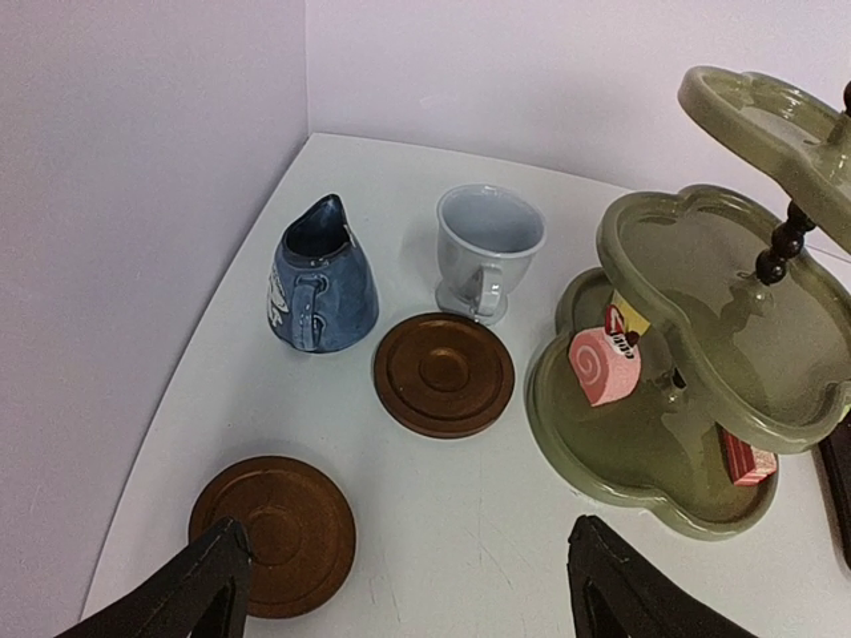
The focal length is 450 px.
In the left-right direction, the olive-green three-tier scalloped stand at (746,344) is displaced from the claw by 205 millimetres right.
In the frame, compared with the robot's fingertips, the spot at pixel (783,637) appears lower.
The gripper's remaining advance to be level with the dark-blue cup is 229 millimetres.
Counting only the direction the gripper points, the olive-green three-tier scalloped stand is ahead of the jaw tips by 135 millimetres.
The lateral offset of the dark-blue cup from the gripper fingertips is 64 millimetres left.
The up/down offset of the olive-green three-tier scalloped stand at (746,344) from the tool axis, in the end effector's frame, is 28 millimetres down.
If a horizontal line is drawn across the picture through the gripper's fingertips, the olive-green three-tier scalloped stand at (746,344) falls above it.
